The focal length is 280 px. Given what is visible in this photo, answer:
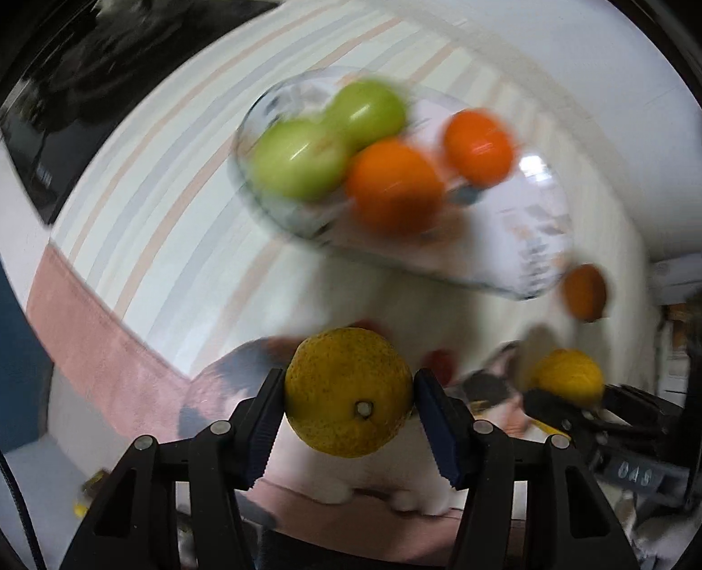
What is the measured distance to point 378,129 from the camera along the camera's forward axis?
0.155 metres

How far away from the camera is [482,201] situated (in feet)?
0.688

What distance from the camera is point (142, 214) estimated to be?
17.2 cm

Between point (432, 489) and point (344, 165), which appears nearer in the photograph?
point (344, 165)

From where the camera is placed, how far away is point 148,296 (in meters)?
0.166

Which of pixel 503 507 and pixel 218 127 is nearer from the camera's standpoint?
pixel 503 507

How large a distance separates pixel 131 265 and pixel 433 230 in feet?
0.765

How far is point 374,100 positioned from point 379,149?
39 millimetres

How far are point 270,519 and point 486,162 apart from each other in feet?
1.047

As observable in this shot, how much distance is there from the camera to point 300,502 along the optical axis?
0.163m

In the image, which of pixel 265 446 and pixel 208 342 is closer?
pixel 265 446

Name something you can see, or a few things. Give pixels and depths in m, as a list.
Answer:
- cat-patterned mat (222, 378): 0.169 m

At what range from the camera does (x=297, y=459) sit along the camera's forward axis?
168mm

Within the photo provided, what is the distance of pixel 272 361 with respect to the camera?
0.176 m

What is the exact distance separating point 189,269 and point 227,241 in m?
0.035

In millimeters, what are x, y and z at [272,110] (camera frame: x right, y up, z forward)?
(-63, 143, 187)

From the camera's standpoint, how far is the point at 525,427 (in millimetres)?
192

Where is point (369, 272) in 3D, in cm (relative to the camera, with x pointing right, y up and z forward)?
(1.3, 0.9, 19.4)
